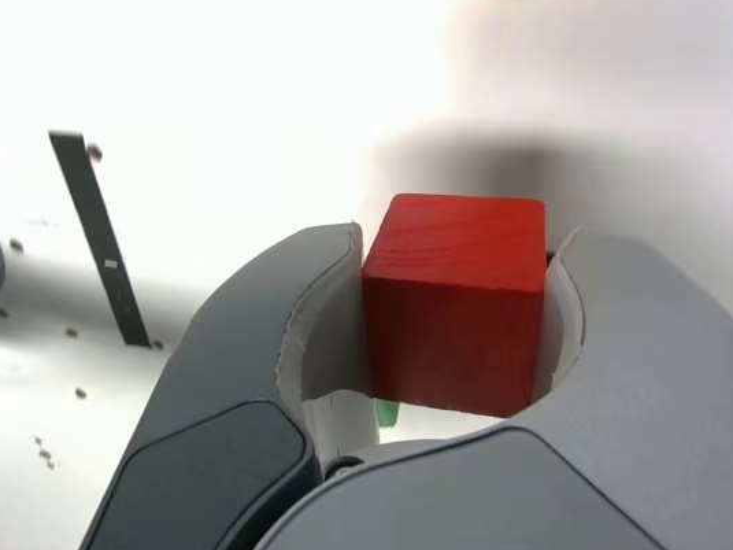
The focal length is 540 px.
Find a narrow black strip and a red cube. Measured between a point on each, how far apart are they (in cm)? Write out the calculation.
Narrow black strip: at (69, 144), depth ≈ 27.7 cm
Red cube: at (455, 264), depth ≈ 11.6 cm
Gap across the image ≈ 18.6 cm
Depth gap = 27.7 − 11.6 = 16.1 cm
Straight-line distance = √(gap across the image² + depth gap²) = √(18.6² + 16.1²) = 24.6 cm
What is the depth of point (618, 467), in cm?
5.7
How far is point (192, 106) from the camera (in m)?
0.25
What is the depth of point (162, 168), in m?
0.28
